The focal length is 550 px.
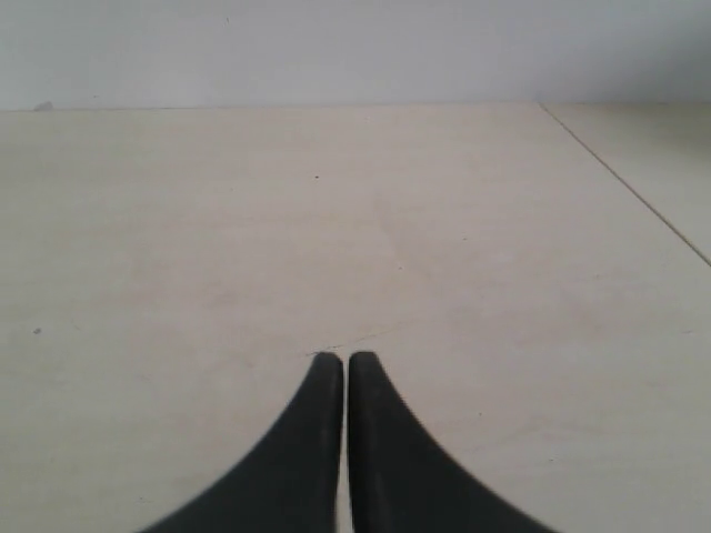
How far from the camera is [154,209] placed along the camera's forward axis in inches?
18.41

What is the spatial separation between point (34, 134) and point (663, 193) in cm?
63.4

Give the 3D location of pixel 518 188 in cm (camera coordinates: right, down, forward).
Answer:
(15.6, -5.3, 52.1)

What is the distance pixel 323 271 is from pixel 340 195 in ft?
0.37

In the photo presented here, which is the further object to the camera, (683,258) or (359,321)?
(683,258)

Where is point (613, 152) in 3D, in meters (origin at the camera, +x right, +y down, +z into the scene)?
(0.280, -0.098, 0.595)

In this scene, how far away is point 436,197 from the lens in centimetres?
50.1

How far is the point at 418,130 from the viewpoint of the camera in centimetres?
62.5

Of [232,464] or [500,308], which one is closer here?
[232,464]

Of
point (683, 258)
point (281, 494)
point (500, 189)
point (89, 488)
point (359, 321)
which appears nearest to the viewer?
point (281, 494)

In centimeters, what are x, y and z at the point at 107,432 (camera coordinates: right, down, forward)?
(-12.8, 9.8, 28.7)

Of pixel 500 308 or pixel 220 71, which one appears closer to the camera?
pixel 500 308

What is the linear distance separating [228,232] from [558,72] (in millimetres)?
473

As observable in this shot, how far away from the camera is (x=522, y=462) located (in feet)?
0.92

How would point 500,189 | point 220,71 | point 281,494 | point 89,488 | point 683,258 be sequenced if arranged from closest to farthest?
point 281,494
point 89,488
point 683,258
point 500,189
point 220,71

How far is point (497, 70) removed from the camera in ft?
2.20

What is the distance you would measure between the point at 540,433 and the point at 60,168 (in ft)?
1.55

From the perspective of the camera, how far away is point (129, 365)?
0.32 metres

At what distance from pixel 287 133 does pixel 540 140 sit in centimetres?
28.2

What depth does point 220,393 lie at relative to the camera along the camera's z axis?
0.31m

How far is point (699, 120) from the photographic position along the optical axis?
681 mm

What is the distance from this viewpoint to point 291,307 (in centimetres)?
37.1

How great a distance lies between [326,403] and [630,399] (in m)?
0.29
